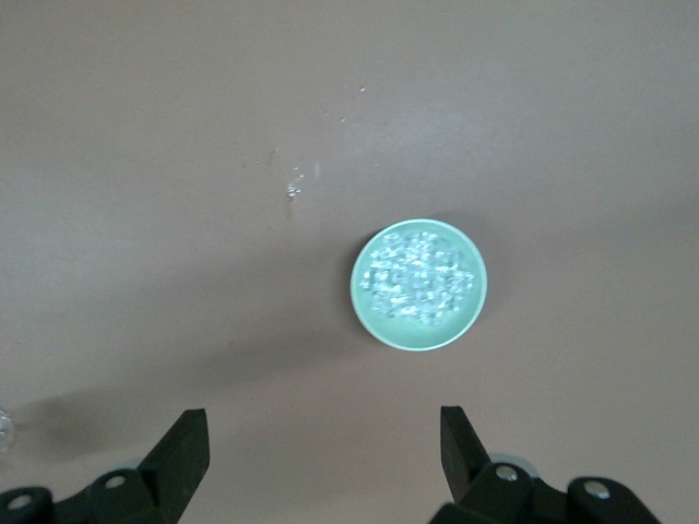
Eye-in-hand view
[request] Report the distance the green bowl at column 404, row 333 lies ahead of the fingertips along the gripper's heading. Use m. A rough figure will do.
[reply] 0.29 metres.
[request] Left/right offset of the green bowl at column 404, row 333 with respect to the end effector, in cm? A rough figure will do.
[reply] Right 7 centimetres.
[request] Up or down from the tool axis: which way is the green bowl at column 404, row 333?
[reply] Down.
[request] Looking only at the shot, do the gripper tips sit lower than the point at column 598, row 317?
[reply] Yes.
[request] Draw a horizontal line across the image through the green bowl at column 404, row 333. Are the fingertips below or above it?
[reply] Below.
